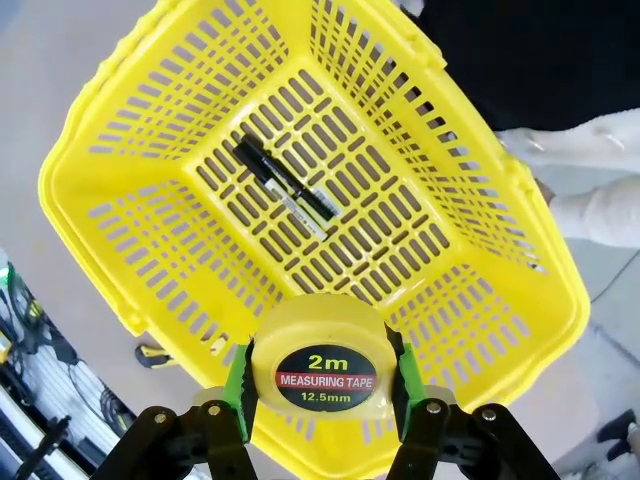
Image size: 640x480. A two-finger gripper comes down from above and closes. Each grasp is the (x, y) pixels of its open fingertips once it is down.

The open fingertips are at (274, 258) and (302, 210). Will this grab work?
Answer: No

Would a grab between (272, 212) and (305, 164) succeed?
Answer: Yes

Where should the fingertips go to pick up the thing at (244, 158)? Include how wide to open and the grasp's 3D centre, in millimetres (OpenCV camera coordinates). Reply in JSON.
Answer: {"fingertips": [[269, 204], [303, 168]], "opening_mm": 53, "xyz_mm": [-36, -64, 379]}

